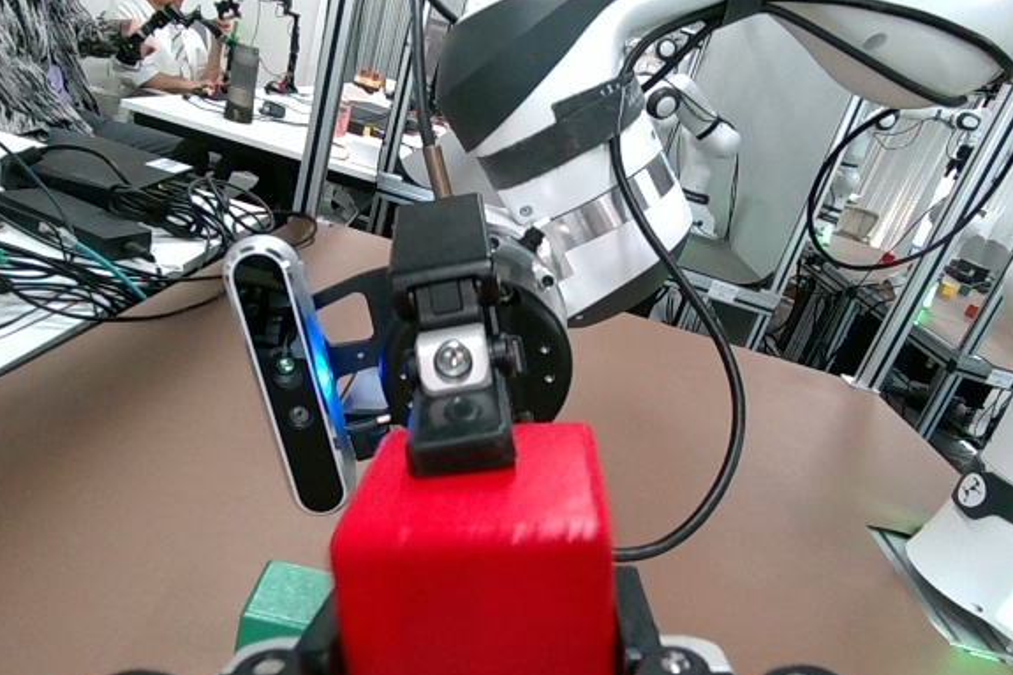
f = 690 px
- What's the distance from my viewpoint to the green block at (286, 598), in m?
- roughly 0.426 metres
